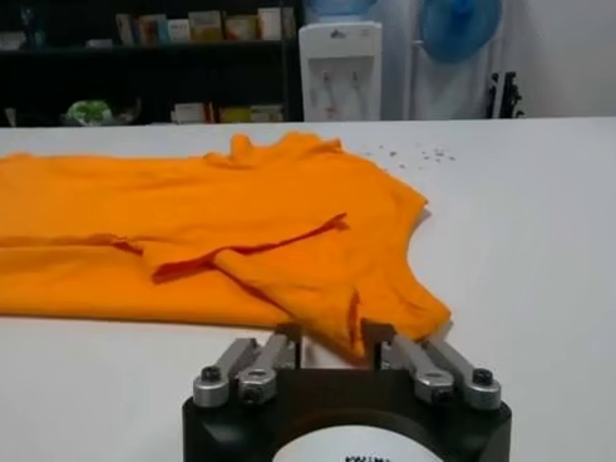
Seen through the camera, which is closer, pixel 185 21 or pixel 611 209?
pixel 611 209

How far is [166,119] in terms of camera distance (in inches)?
82.50

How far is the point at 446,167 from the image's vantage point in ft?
1.498

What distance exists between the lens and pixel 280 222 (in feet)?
1.177

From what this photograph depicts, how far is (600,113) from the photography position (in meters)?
1.773

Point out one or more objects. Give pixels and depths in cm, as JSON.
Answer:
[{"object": "shirt", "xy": [158, 225], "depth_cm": 37.2}]

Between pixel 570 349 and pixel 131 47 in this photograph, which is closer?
pixel 570 349

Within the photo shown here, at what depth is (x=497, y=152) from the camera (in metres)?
0.491

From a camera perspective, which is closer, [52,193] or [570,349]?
[570,349]

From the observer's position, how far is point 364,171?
1.465ft

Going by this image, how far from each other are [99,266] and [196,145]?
31.5 centimetres

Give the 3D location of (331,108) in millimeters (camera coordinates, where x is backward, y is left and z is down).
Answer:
(-1613, -93, -480)

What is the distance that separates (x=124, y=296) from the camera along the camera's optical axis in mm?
275

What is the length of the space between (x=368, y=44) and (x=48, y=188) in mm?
1263

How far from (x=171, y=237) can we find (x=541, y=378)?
282mm

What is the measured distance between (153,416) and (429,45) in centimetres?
157.4

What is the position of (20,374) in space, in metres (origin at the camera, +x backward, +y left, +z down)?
(-0.229, 0.161, 0.080)

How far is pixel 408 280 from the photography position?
27.3 cm
